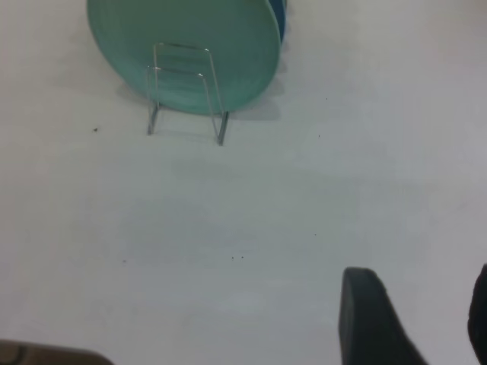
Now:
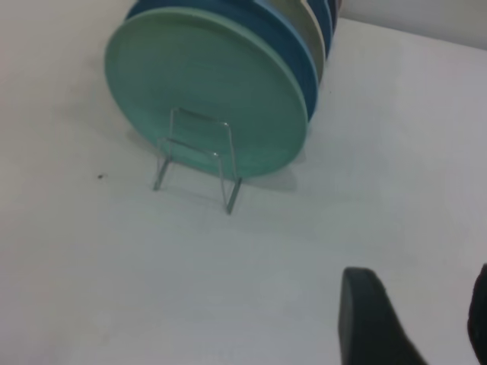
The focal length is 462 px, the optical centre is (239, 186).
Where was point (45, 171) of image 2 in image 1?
[44, 131]
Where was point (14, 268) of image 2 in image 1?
[28, 214]
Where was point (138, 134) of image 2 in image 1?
[126, 90]
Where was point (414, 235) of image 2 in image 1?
[392, 141]
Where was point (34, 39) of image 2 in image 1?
[18, 23]
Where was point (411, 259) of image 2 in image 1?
[392, 161]
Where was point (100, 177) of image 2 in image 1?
[96, 130]
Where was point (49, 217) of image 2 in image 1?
[54, 168]
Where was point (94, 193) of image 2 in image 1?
[93, 143]
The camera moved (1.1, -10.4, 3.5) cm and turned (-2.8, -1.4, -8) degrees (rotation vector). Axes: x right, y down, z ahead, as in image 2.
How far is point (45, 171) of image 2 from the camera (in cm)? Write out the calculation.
Match in image 1: (44, 131)
Lens distortion: small
Without the rotation = (44, 131) rotated by (2.8, 1.4, 8) degrees = (67, 83)
Disparity in y = 83 - 171 = -88 px
Pixels from centre = 83 - 186 = -103 px
Depth = (focal length × move down - pixels from centre × move ahead) / disparity = (462 × (-10.4) - (-103) × 3.5) / (-88) = (-4804.8 - (-360.5)) / (-88) = -4444.3 / (-88) = 50.5 cm
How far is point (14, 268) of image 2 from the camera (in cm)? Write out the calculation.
Match in image 1: (28, 214)
Lens distortion: small
Without the rotation = (28, 214) rotated by (2.8, 1.4, 8) degrees = (41, 163)
Disparity in y = 163 - 268 = -105 px
Pixels from centre = 163 - 186 = -23 px
Depth = (focal length × move down - pixels from centre × move ahead) / disparity = (462 × (-10.4) - (-23) × 3.5) / (-105) = (-4804.8 - (-80.5)) / (-105) = -4724.3 / (-105) = 45.0 cm
